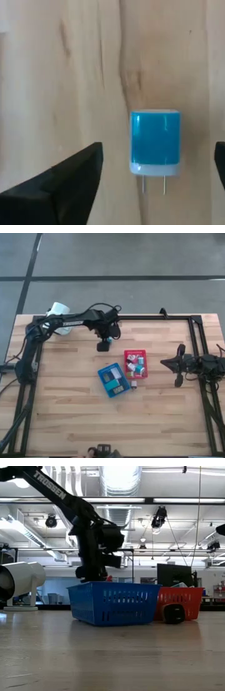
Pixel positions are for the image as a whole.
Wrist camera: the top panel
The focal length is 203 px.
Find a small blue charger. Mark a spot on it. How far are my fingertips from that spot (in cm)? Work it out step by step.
Where the fingertips would meet: pixel (160, 150), depth ≈ 11.0 cm
Small blue charger: pixel (154, 142), depth ≈ 10.5 cm
Forward = object depth - fingertip depth = 10.5 - 11.0 = -0.5 cm
Right of the fingertips ≈ -0.4 cm
Down from the fingertips ≈ -0.5 cm
Straight-line distance = √(forward² + right² + down²) = √((-0.5)² + (-0.4)² + (-0.5)²) = 0.8 cm
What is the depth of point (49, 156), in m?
0.14
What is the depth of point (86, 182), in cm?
8.1
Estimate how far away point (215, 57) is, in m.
0.12
